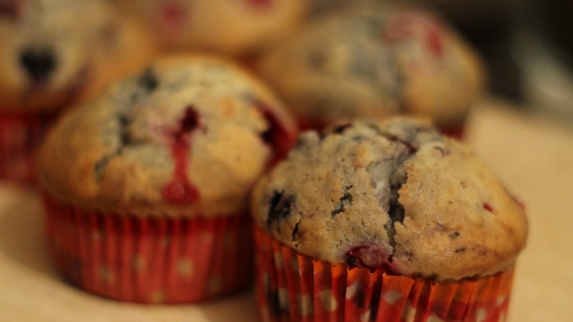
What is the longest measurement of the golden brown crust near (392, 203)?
7.0 cm
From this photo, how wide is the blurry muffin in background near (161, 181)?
7.8 cm
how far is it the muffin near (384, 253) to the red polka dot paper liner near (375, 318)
1.8 cm
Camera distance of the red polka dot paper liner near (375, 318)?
25.7 cm
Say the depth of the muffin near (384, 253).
25.0 cm
